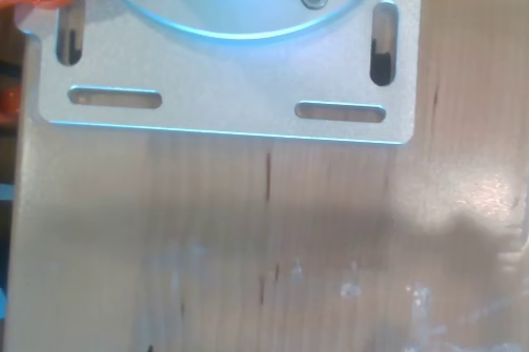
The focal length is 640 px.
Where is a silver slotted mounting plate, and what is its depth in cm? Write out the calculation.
Position in the image: (226, 79)
Edges: (41, 56), (416, 56)
Apparent span = 416 - 41 = 375 px
Real span ~ 12.4 cm
Distance from the camera = focal length * real span / apparent span = 640 * 12.4 / 375 = 21.2 cm
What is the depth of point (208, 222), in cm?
21.9
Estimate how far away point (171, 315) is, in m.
0.218
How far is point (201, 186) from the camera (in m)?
0.219
